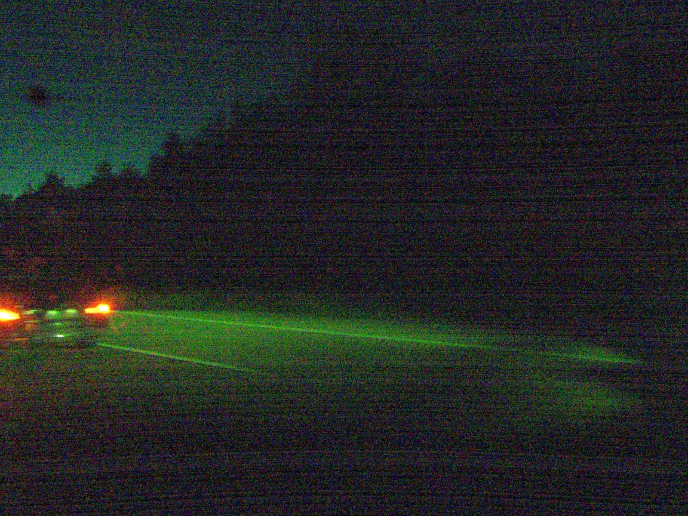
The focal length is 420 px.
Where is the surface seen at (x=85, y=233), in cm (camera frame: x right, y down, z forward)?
(-2604, -233, 4353)

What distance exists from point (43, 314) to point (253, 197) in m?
26.7

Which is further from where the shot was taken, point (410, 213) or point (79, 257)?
point (79, 257)

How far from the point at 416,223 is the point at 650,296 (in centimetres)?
1055

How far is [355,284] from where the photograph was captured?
17959mm

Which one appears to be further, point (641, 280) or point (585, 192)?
point (585, 192)

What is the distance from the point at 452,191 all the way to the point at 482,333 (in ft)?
43.0

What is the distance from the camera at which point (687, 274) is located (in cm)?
1180

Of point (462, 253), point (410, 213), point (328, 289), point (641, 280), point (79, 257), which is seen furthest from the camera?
point (79, 257)

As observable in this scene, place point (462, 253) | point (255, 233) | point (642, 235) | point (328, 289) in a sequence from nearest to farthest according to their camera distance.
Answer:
point (642, 235) → point (462, 253) → point (328, 289) → point (255, 233)

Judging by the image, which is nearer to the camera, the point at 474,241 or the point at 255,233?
the point at 474,241

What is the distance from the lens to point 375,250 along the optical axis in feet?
62.4

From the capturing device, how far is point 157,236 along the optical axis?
3299cm

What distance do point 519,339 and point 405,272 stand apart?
27.2 ft

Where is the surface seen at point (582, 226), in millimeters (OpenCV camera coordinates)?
(8877, -1113, 15424)

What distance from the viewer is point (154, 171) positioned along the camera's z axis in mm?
55327

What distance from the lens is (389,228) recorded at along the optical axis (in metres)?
20.9

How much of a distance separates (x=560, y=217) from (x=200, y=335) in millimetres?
13761

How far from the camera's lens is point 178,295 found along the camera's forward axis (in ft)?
66.4

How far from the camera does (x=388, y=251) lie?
18.7 metres

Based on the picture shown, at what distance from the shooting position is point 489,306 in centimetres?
1255

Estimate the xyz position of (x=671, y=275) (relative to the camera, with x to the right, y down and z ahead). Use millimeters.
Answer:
(9717, 511, 12207)

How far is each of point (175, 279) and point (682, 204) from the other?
82.5 feet
